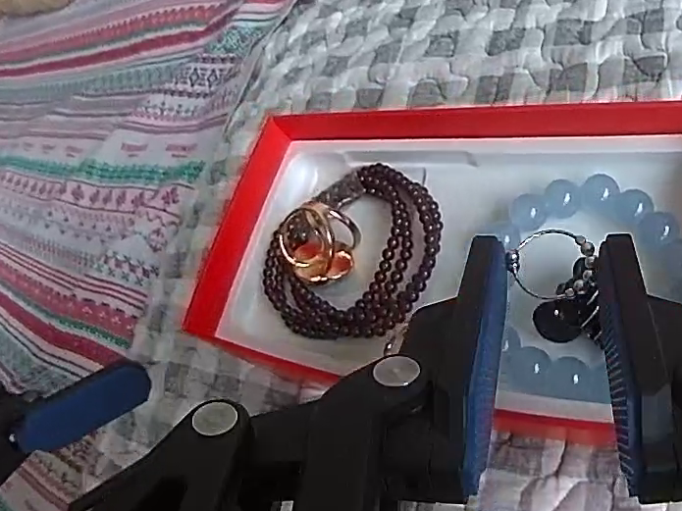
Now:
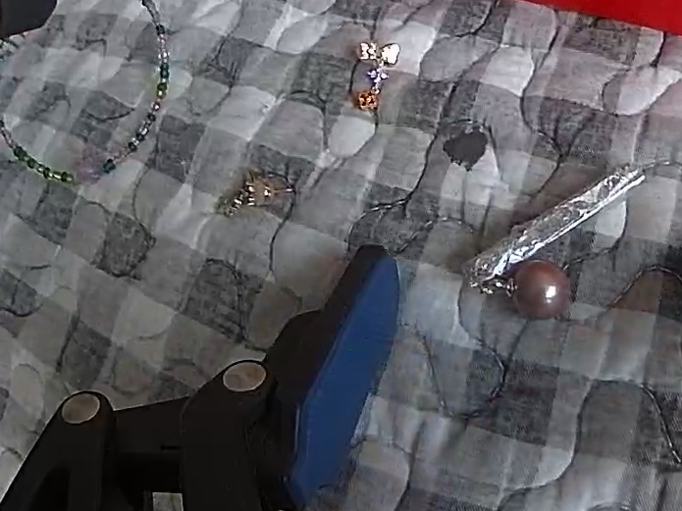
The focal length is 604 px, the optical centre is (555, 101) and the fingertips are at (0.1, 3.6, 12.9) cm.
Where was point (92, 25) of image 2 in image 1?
[158, 431]
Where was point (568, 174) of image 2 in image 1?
out of view
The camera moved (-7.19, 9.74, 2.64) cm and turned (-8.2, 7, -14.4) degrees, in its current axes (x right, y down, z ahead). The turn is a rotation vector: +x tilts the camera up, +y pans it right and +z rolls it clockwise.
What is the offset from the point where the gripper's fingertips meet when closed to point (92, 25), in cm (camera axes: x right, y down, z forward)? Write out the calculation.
Match in image 1: (158, 431)
Lens distortion: too large to triangulate
Depth by eye ≈ 16.6 cm
Right of the camera ≈ -16.4 cm
Down from the camera ≈ -2.7 cm
From the fingertips = (right, down, depth) - fingertips = (-16.4, -2.7, 16.6) - (0.1, 3.6, 12.9) = (-16.5, -6.3, 3.7) cm
Would closing now pinch that exact spot? no
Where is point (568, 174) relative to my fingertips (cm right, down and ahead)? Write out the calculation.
Match in image 1: out of view, so can't triangulate
Depth by eye ≈ 13.5 cm
Right of the camera = (x - centre x) × depth / focal length = (568 - 555) × 13.5 / 604 = 0.3 cm
Down from the camera = (y - centre y) × depth / focal length = (174 - 101) × 13.5 / 604 = 1.6 cm
From the fingertips = (right, down, depth) - fingertips = (0.3, 1.6, 13.5) - (0.1, 3.6, 12.9) = (0.2, -2.0, 0.6) cm
Would closing now pinch that exact spot? no
